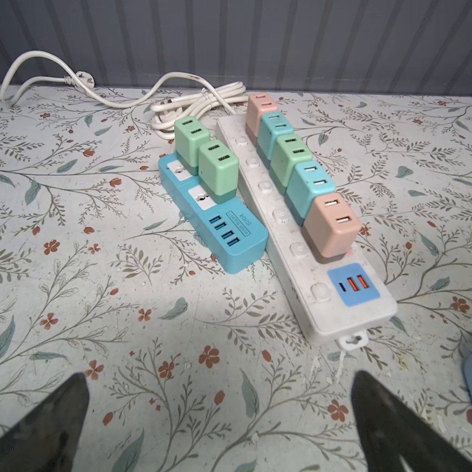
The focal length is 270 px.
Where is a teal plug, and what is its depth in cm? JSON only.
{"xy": [311, 182], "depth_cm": 23.8}
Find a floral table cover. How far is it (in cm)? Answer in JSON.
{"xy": [28, 266], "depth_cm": 26.6}
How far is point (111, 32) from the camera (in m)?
0.46
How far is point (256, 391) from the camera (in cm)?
20.9
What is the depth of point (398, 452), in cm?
7.0
